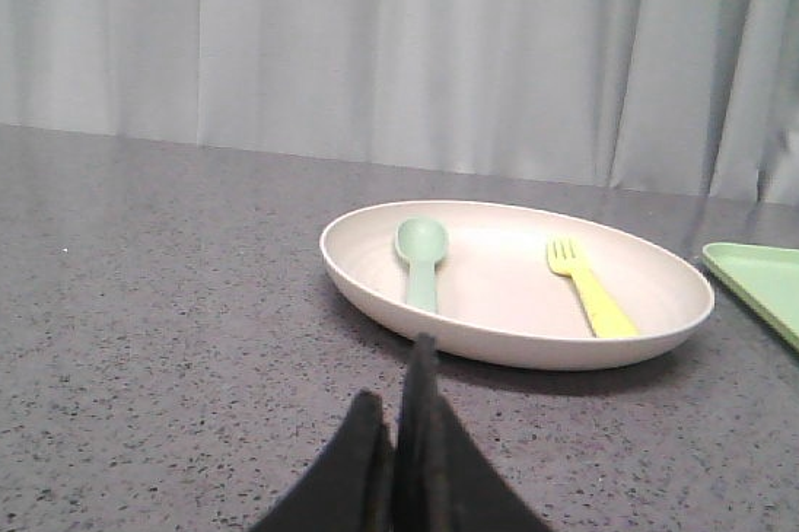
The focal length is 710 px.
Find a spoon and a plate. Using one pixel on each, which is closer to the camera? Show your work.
Spoon: at (422, 241), depth ≈ 46.8 cm
Plate: at (509, 314), depth ≈ 41.1 cm
Comparison: 41.1 < 46.8
Answer: plate
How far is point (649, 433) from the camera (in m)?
0.31
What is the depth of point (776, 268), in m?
0.54
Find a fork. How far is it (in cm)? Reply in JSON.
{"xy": [567, 260], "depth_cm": 48.2}
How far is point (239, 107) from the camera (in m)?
0.73
